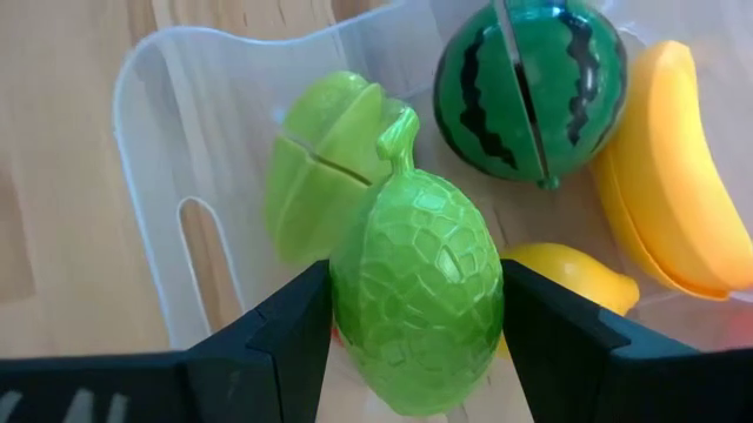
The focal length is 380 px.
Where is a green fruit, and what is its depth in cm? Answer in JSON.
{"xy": [414, 264], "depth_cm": 8.4}
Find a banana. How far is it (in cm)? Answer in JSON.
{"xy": [675, 222], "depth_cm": 12.6}
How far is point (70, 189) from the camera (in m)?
0.191
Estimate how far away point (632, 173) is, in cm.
13.3
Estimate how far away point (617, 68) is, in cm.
11.8
